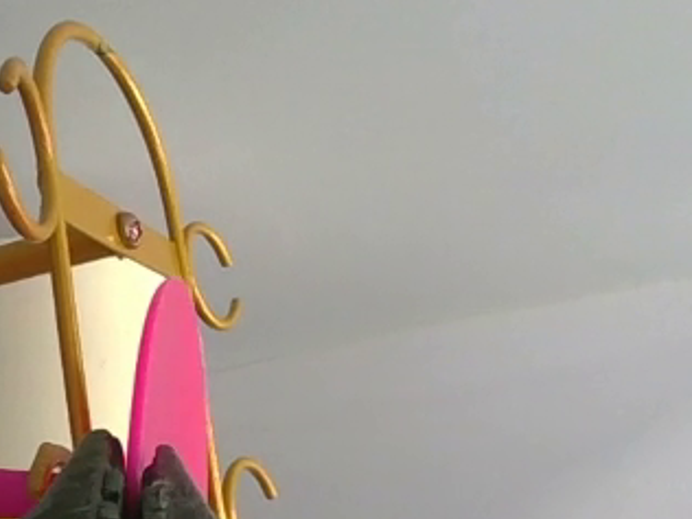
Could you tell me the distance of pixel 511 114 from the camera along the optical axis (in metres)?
0.602

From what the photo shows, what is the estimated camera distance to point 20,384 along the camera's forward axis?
476 mm

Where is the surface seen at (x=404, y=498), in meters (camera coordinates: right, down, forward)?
(0.056, 0.245, 0.986)

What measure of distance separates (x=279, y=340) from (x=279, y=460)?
13.8cm

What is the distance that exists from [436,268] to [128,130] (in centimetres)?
39.6

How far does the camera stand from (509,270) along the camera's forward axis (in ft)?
2.938

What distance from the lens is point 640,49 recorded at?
0.557 m

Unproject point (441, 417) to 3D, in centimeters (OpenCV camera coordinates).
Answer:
(9.3, 16.3, 100.2)

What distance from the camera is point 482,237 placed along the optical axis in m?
0.799

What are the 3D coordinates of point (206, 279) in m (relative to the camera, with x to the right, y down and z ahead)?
(-0.114, 0.016, 0.766)

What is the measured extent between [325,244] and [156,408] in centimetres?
60.7

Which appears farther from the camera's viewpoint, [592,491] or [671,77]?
[592,491]

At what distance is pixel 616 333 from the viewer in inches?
39.31

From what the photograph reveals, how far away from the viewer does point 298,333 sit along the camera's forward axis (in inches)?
38.12

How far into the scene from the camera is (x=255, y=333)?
3.077 feet

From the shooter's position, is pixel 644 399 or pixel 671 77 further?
pixel 644 399

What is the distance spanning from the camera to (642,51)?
0.562 metres

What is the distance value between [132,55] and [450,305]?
0.571 meters

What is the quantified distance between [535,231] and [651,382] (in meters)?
0.264

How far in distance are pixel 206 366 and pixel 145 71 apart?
606 millimetres
